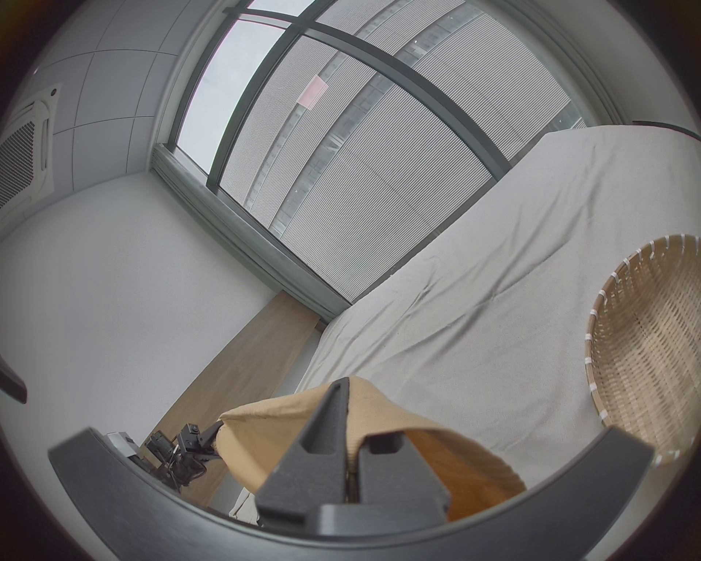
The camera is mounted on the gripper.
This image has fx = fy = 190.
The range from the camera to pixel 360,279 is 1.405 m.
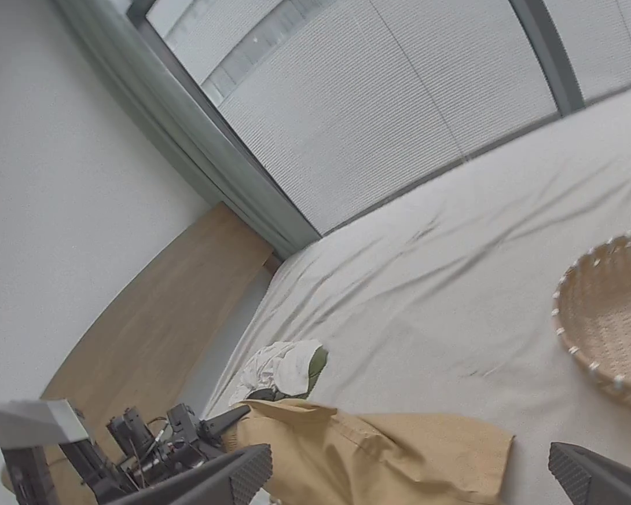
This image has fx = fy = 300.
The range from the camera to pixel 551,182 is 0.596 m.
